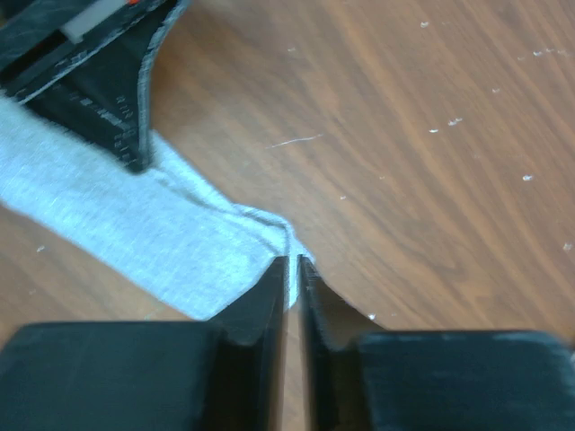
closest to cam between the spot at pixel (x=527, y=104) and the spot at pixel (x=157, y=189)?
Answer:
spot at pixel (x=157, y=189)
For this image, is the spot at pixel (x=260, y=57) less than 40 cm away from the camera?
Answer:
Yep
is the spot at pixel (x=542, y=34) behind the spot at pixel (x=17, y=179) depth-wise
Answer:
Yep
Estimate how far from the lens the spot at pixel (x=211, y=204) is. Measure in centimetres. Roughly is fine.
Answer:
26
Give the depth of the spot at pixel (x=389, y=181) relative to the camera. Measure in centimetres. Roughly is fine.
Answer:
29
